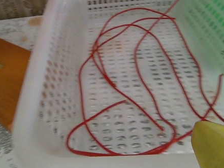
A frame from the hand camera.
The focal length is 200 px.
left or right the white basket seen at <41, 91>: left
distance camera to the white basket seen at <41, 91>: 17.2 centimeters
